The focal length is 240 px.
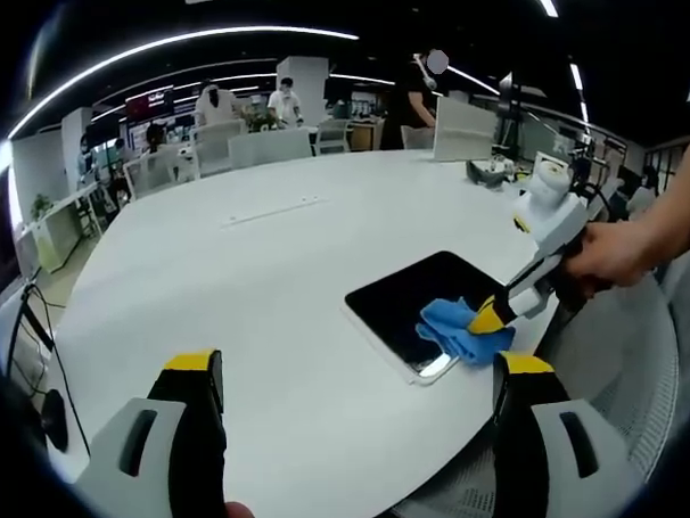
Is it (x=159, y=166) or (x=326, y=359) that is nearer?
(x=326, y=359)

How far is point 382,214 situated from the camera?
586mm

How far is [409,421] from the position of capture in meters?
0.192

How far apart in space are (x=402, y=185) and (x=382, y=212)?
0.275 meters

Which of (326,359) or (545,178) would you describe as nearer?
(545,178)

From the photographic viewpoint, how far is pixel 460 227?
0.536 metres

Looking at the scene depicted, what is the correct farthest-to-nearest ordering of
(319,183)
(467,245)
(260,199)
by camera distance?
1. (319,183)
2. (260,199)
3. (467,245)

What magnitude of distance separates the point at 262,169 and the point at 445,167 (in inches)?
36.29

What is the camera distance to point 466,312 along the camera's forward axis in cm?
26.3

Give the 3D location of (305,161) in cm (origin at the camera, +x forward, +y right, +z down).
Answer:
(118.4, -20.9, -51.1)

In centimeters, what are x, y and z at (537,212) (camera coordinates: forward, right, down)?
(16.8, 17.8, -4.4)

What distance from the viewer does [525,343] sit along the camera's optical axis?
24.9cm

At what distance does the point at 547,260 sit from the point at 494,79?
6.605 metres

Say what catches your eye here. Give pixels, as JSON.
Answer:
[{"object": "dark wall sign", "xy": [150, 100]}]

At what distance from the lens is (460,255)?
1.408ft

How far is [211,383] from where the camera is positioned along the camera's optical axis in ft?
0.254

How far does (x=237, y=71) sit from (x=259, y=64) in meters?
0.510

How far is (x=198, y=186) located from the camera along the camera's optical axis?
3.086 ft
